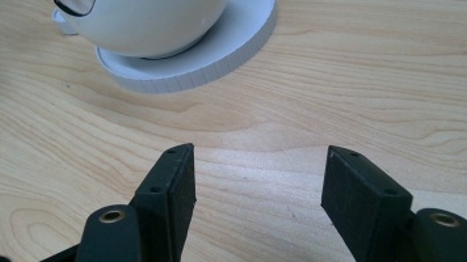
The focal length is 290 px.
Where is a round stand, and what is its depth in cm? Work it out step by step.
Pixel: (240, 33)
Edges: (115, 78), (274, 21)
Apparent span = sqrt((274 - 115)^2 + (78 - 21)^2) = 169 px
Real span ≈ 13.8 cm
Depth = focal length * real span / apparent span = 290 * 13.8 / 169 = 23.7 cm
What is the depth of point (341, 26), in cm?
22.2
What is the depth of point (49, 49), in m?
0.308
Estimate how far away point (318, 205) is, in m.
0.151
